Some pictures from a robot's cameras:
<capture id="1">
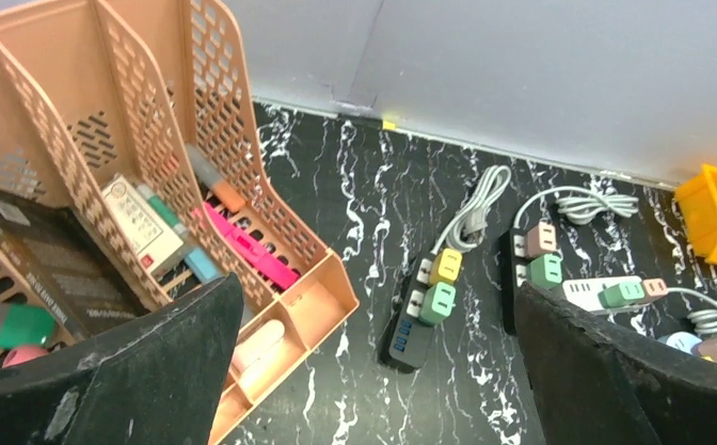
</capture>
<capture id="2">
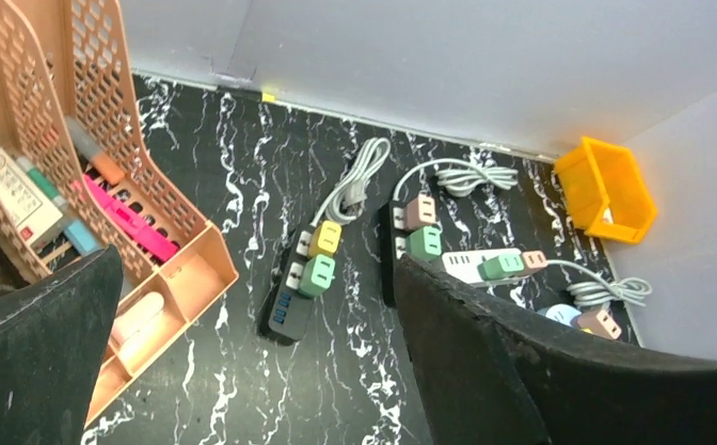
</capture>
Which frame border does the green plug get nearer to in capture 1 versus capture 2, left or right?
right
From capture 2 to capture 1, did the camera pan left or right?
left
